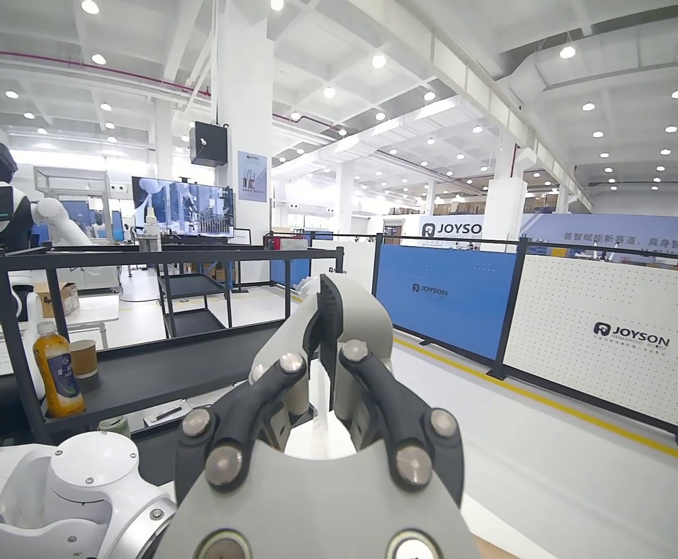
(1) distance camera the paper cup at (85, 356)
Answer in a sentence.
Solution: In this image, the depth of the paper cup at (85, 356) is roughly 64.4 cm.
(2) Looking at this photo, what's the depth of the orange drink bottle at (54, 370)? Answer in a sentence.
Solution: The orange drink bottle at (54, 370) is at a depth of 48.7 cm.
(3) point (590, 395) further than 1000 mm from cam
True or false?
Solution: true
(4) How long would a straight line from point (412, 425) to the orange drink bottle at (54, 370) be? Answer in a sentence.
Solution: In the real scene, point (412, 425) and the orange drink bottle at (54, 370) are separated by 72.2 cm, point to point.
